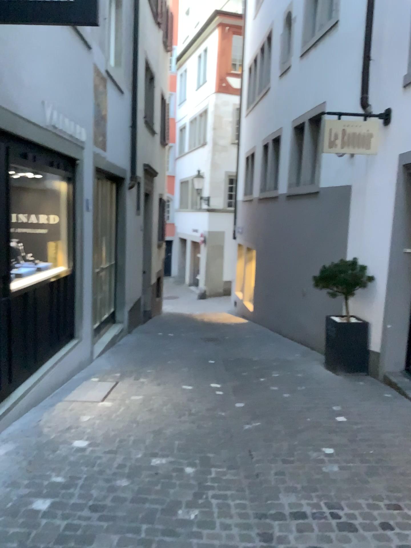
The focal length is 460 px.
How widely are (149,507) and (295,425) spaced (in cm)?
175

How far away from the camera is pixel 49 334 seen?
4.61 m

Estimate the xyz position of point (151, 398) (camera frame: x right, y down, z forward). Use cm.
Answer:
(-51, 127, 447)

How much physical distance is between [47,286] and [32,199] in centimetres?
90

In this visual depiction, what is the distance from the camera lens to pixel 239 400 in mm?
4578

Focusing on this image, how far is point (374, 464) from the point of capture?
10.3 ft

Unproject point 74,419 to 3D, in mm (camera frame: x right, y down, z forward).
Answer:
(-1052, 1230, 3725)

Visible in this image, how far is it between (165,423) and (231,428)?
550 mm

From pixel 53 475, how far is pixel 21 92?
9.14 feet

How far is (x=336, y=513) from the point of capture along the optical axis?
8.23 ft

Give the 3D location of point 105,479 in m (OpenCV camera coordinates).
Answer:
(-0.60, 1.27, 2.76)

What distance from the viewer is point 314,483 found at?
2.84 m

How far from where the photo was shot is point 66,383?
15.7ft

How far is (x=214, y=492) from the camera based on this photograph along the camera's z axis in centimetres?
271

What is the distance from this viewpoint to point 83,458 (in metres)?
3.03

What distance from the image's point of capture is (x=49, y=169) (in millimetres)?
4445
